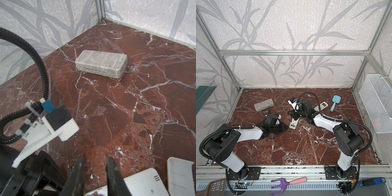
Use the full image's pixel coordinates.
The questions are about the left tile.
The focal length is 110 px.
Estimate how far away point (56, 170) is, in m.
0.178
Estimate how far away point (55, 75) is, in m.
0.410
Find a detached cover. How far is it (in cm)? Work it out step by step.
Pixel: (180, 176)
Opposite edges: (167, 177), (192, 176)
Span in pixels = √((192 - 167)² + (177 - 176)²) = 25 px
Physical span ≈ 4.0 cm
Depth = focal length × physical span / span in pixels = 110 × 4.0 / 25 = 17.6 cm
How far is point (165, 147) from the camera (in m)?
0.208
